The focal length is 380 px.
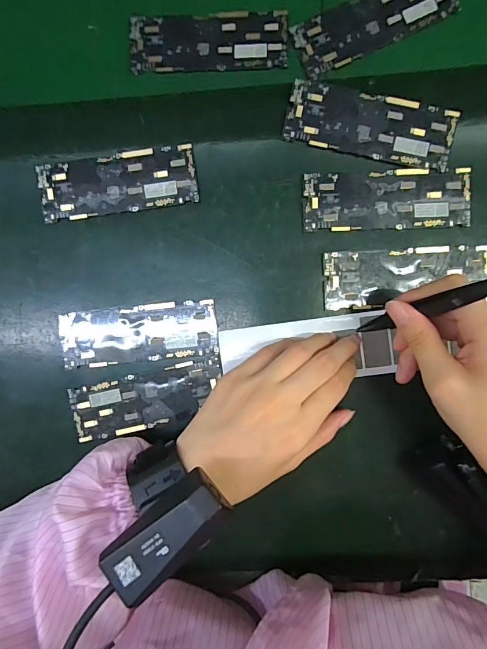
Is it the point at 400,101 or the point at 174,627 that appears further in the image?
the point at 400,101

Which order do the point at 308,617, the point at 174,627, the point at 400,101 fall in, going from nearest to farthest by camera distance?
the point at 308,617, the point at 174,627, the point at 400,101

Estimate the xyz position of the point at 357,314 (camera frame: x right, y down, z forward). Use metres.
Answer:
(0.089, -0.008, 0.296)

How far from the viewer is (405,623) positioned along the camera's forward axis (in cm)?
21.8

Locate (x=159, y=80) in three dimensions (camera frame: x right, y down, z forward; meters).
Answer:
(-0.066, -0.193, 0.299)

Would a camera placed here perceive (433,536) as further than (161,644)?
Yes

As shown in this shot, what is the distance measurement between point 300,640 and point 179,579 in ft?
0.383

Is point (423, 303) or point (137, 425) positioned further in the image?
point (137, 425)

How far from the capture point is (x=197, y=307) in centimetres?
30.0

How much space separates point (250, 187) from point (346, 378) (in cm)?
16.2

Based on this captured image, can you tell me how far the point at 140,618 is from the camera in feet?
0.818

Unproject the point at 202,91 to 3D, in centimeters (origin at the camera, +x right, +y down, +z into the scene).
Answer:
(-3.2, -18.1, 29.5)

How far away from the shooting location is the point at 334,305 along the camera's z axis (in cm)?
29.4

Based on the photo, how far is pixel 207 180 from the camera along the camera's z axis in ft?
0.969

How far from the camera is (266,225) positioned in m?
0.298

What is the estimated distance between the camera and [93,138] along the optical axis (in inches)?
11.61

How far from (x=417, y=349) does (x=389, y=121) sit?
174 millimetres

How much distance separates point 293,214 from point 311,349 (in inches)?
4.30

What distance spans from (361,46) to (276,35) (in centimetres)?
6.6

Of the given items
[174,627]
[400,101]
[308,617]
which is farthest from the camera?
[400,101]

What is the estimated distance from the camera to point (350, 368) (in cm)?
27.2

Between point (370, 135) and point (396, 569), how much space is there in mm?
335

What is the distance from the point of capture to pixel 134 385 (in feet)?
0.994
